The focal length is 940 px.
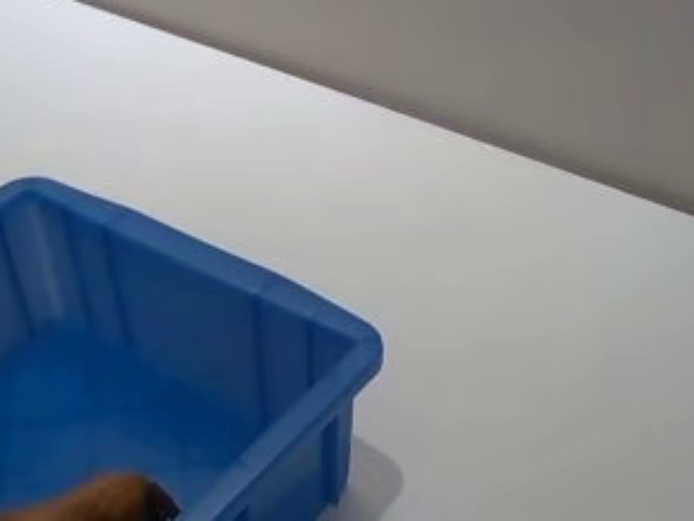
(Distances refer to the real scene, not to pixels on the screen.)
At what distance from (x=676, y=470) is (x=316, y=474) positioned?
14.5cm

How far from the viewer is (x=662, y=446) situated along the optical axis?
0.369 m

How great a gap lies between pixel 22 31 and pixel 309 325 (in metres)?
0.427

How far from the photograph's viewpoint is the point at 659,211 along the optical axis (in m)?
0.495

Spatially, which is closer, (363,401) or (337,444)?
(337,444)

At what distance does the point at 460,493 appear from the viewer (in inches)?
13.74

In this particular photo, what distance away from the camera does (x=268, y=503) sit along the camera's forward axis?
0.292 m

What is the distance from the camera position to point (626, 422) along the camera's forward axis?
378mm

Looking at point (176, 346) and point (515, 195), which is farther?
point (515, 195)

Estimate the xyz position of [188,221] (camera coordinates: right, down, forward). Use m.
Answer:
(-0.082, -0.019, 0.486)

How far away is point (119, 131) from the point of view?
0.554 meters

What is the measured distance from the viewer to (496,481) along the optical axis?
354mm

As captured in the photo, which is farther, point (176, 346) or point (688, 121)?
point (688, 121)

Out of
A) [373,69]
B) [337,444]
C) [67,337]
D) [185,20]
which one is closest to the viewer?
[337,444]

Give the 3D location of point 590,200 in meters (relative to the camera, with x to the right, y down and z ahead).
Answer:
(0.129, -0.031, 0.504)

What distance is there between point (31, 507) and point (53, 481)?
70 mm

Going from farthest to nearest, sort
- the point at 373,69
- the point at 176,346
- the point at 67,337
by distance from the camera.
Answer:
1. the point at 373,69
2. the point at 67,337
3. the point at 176,346

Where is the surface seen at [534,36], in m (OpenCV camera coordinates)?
(0.099, -0.117, 0.512)

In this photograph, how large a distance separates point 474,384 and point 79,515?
0.182 m

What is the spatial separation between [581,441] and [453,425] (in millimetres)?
51

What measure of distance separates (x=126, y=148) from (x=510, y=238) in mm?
224

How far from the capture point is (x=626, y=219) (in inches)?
19.32

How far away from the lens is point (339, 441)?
0.319 m
